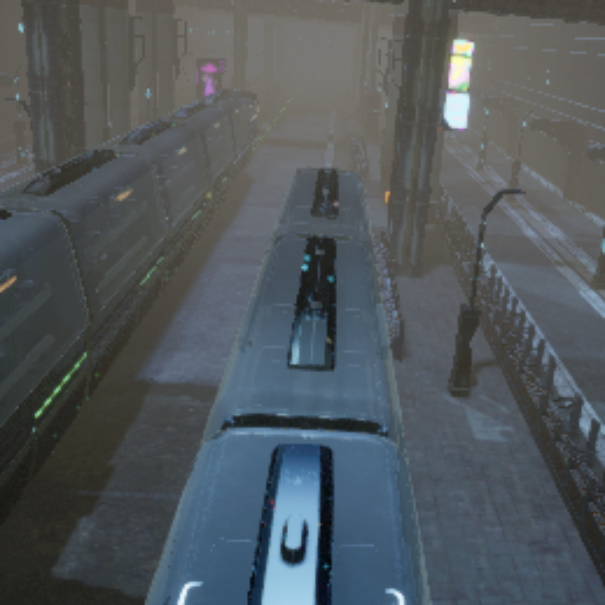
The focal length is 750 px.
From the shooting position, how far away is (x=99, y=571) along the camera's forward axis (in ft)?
48.3

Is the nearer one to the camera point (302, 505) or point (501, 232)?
point (302, 505)

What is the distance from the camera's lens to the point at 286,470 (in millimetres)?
6805

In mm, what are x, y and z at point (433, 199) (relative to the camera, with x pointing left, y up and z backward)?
(-6908, 5285, -38285)

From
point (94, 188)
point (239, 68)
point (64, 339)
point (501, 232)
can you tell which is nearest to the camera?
point (64, 339)

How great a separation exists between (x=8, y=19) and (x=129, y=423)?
149ft

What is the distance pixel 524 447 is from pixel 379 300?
932 centimetres

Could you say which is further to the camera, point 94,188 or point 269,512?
point 94,188

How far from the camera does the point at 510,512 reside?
15.0 meters

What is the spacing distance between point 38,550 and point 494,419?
1093 cm

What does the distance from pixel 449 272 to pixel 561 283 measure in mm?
4694

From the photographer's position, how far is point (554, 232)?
3899 centimetres

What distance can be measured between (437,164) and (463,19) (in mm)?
46556

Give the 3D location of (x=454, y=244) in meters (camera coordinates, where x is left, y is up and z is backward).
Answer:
(-6.77, 2.54, -32.30)

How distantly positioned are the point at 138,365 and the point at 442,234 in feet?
56.5

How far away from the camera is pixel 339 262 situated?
1611 centimetres

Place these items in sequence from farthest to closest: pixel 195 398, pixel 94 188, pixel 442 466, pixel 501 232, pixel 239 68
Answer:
pixel 239 68 → pixel 501 232 → pixel 94 188 → pixel 195 398 → pixel 442 466

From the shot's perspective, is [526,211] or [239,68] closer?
[526,211]

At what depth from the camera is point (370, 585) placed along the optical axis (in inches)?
284

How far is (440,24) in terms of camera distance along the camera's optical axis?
26.7 meters

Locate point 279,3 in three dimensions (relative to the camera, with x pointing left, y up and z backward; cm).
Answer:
(197, 3054, -7824)

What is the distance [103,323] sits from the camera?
19392 mm

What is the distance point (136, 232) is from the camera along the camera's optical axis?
2565cm
